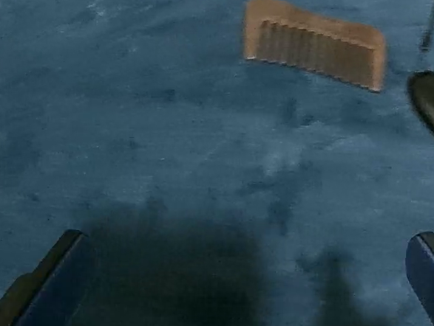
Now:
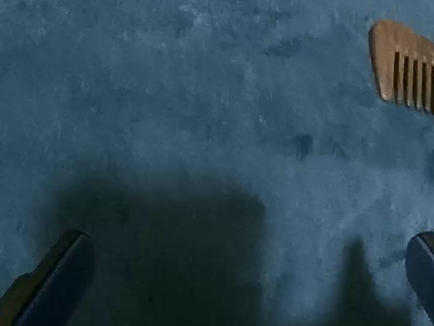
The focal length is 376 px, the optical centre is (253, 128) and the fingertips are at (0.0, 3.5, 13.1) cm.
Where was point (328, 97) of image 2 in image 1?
[196, 60]
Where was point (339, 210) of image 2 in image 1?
[194, 148]
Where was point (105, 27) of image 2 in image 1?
[33, 26]
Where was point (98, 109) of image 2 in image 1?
[22, 85]
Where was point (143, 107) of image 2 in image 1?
[51, 80]
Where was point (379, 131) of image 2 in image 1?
[238, 84]
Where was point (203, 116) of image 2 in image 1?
[91, 82]
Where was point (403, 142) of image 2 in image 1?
[262, 92]
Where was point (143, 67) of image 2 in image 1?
[55, 52]
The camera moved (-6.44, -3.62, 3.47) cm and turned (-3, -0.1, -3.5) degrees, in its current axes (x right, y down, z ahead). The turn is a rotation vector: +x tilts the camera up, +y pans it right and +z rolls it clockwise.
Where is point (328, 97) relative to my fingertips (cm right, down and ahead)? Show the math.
In image 1: (196, 60)
Lens distortion: small
With the camera's turn undone = (196, 60) rotated by (3, 0.1, 3.5) degrees = (201, 36)
Disparity in x = 201 - 328 = -127 px
Pixels from centre = 201 - 253 = -52 px
Depth = (focal length * move right - pixels from centre * move ahead) / disparity = (376 * (-6.44) - (-52) * 3.47) / (-127) = (-2421.44 - (-180.44)) / (-127) = -2241 / (-127) = 17.6 cm
Right of the camera = (x - centre x) * depth / focal length = (328 - 253) * 17.6 / 376 = 3.5 cm
Down from the camera = (y - centre y) * depth / focal length = (97 - 128) * 17.6 / 376 = -1.5 cm
From the fingertips = (right, down, depth) - fingertips = (3.5, -1.5, 17.6) - (0.0, 3.5, 13.1) = (3.5, -5.0, 4.5) cm
Between the fingers? no
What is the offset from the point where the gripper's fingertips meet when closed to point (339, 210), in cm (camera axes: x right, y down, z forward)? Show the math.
In image 1: (194, 148)
Lens distortion: small
With the camera's turn undone = (194, 148) rotated by (3, 0.1, 3.5) degrees = (194, 125)
Disparity in x = 194 - 339 = -145 px
Pixels from centre = 194 - 253 = -59 px
Depth = (focal length * move right - pixels from centre * move ahead) / disparity = (376 * (-6.44) - (-59) * 3.47) / (-145) = (-2421.44 - (-204.73)) / (-145) = -2216.71 / (-145) = 15.3 cm
Right of the camera: about 3.6 cm
Down from the camera: about 3.5 cm
From the fingertips = (right, down, depth) - fingertips = (3.6, 3.5, 15.3) - (0.0, 3.5, 13.1) = (3.6, 0.0, 2.2) cm
Between the fingers? no
